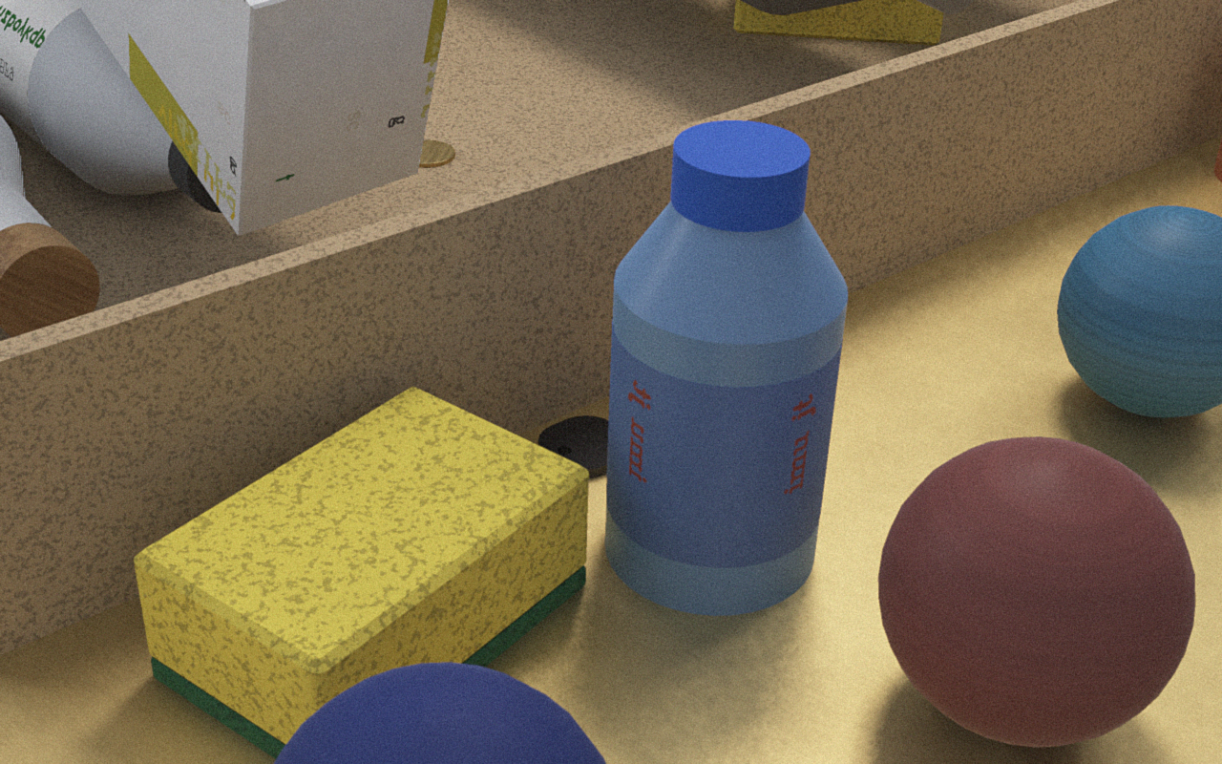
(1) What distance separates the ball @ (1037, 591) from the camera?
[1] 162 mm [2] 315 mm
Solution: 2
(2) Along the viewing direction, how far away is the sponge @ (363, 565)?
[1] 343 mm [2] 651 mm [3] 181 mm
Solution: 1
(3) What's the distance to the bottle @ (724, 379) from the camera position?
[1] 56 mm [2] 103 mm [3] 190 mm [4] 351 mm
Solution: 4
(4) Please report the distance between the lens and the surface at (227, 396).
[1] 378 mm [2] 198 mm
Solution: 1
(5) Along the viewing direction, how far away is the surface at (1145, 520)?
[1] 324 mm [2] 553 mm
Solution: 1
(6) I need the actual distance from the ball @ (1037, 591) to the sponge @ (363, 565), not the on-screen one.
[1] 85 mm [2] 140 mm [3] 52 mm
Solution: 2
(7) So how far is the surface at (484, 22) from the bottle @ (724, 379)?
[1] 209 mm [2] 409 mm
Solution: 2
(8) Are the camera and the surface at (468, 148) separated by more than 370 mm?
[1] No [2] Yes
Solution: 2
